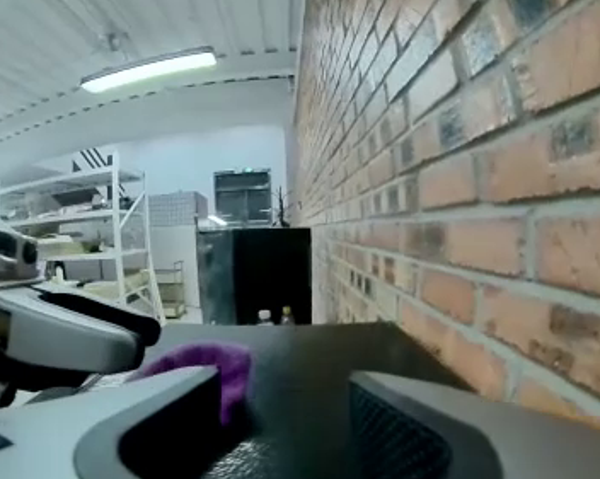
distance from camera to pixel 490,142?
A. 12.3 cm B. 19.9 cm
B
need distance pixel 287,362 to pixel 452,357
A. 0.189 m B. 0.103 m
A
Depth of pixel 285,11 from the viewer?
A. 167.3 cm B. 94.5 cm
A
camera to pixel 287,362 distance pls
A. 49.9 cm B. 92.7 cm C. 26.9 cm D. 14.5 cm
C
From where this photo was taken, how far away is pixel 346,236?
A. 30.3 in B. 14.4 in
A
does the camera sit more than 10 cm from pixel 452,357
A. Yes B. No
A
